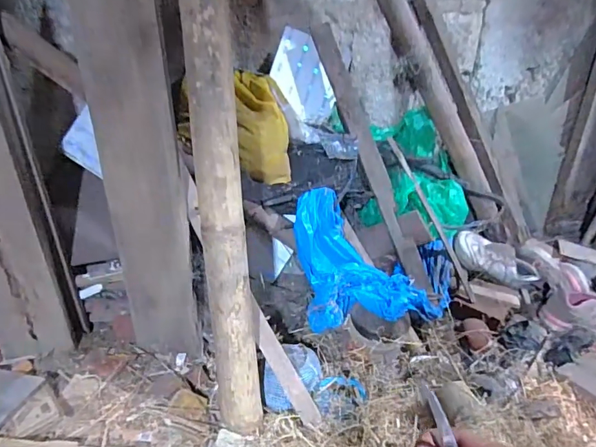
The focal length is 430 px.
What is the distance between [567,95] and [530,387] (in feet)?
2.610

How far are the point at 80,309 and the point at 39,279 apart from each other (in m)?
0.148

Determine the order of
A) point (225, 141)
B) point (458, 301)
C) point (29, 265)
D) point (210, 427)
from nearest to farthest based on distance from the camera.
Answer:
point (225, 141) < point (210, 427) < point (29, 265) < point (458, 301)

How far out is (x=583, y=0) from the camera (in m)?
1.115

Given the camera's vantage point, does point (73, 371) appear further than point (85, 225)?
No

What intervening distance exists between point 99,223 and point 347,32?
0.836 metres

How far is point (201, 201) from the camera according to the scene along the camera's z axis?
0.785 metres

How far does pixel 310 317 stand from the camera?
102.5 centimetres

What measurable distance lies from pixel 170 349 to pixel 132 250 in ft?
0.886

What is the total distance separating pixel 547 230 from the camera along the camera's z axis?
4.531 feet

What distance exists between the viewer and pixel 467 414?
29.43 inches

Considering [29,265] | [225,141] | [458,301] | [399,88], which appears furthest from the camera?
[399,88]

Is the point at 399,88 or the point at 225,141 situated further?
the point at 399,88

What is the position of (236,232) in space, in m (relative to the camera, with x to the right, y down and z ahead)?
(-0.113, 0.017, 0.792)

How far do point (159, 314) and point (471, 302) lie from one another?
2.505 feet

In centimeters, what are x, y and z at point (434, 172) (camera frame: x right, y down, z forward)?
(37.1, -14.0, 118.4)

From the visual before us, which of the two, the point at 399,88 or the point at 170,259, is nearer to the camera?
the point at 170,259

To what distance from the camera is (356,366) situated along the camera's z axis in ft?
3.119

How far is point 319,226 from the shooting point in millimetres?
989

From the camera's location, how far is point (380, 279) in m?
1.007

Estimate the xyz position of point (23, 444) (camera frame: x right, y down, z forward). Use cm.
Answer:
(-53.0, 42.6, 83.7)

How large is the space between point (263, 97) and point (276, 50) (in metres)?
0.159

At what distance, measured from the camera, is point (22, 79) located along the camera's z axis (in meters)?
1.200
